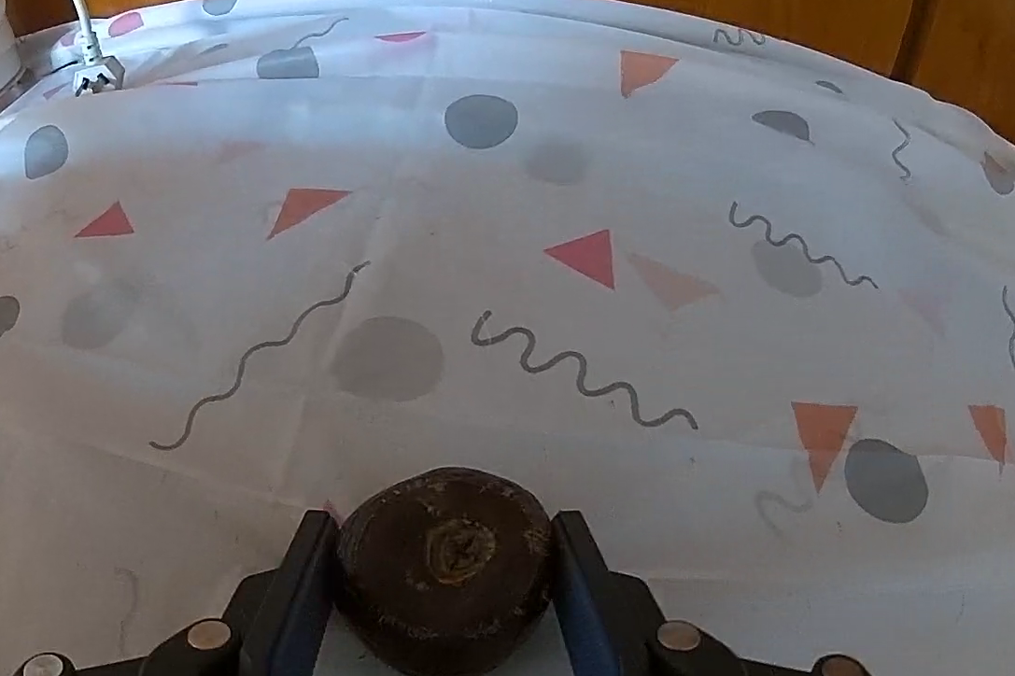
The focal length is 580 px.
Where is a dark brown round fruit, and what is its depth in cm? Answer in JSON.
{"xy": [445, 557], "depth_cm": 10.2}
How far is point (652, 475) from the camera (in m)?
0.134
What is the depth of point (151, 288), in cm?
17.7
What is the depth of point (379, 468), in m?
0.138
